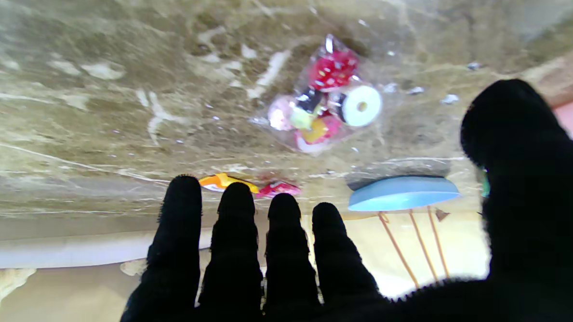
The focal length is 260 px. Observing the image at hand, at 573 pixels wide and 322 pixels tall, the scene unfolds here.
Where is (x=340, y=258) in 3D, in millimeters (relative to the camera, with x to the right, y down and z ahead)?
(20, 36, 99)

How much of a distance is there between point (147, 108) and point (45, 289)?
1.621 ft

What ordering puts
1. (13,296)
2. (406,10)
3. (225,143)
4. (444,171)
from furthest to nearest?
(13,296) > (444,171) > (225,143) > (406,10)

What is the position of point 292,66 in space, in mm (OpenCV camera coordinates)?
(3, -44, 124)

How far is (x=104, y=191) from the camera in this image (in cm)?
29.3

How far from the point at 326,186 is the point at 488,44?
0.225m

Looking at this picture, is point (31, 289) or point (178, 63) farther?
point (31, 289)

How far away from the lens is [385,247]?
26.66 inches

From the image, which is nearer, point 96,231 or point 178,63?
point 178,63

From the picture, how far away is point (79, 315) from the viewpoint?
0.427 m

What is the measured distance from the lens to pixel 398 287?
2.030 feet

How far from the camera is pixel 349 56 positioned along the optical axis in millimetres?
119

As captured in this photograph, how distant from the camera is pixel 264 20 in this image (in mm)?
100

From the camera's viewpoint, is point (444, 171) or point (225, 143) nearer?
point (225, 143)

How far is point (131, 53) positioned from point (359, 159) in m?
0.193

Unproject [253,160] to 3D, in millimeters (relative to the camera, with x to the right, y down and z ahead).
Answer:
(-28, 0, 228)

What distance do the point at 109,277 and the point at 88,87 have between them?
48.4 centimetres

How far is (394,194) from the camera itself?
0.322 meters

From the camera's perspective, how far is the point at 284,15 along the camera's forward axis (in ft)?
0.324

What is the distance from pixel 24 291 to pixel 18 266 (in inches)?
1.71

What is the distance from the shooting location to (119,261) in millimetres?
482

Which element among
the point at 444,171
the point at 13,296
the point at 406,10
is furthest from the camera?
the point at 13,296

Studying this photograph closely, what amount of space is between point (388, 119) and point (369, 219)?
588 mm
